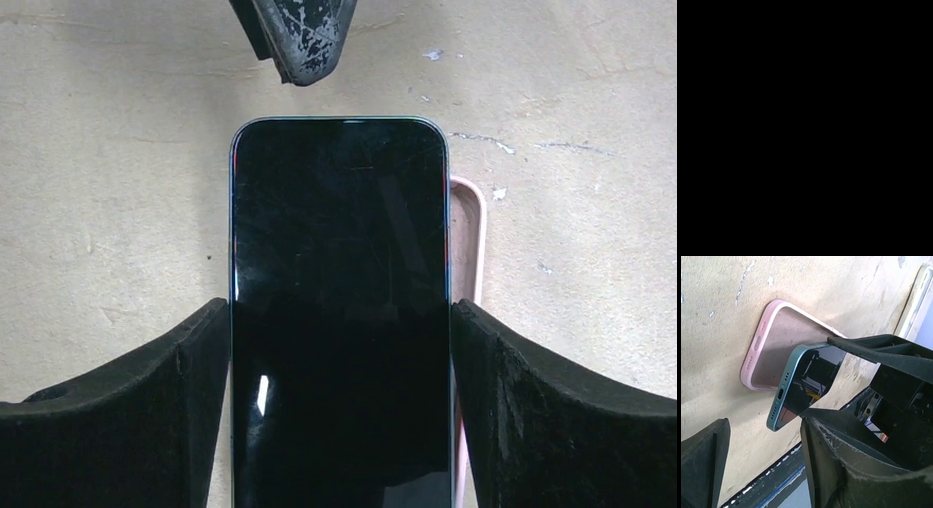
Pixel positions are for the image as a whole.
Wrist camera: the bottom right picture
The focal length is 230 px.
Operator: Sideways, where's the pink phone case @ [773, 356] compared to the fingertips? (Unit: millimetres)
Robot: Right: 4 millimeters.
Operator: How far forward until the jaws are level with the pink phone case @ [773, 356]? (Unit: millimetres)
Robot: About 72 millimeters.
